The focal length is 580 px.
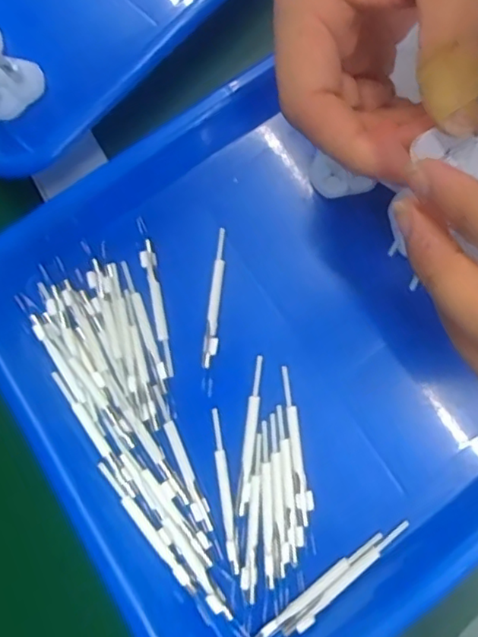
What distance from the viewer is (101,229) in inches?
12.64

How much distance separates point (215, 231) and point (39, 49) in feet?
0.513

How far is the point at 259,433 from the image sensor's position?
0.300 m

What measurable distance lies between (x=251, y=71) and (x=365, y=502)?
0.221 meters

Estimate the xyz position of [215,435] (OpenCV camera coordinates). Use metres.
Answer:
(-0.009, 0.053, 0.303)

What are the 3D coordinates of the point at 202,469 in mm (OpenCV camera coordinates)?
(-15, 68, 302)

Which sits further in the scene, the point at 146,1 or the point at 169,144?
the point at 146,1

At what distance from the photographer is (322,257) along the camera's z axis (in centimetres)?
30.2

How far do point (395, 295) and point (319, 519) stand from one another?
0.110m

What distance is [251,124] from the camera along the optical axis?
313 millimetres

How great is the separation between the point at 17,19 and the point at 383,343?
0.284m

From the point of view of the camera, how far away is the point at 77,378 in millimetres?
310

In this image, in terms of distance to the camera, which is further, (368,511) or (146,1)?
(146,1)

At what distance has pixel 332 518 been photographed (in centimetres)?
28.9

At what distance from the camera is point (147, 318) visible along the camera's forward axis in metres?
0.313

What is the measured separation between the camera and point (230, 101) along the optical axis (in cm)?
29.6

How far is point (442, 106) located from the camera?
0.170 metres

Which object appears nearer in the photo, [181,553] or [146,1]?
[181,553]

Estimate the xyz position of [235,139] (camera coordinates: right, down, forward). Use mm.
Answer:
(-2, -100, 315)

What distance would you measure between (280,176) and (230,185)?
0.027 meters

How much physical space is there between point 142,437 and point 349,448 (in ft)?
0.324
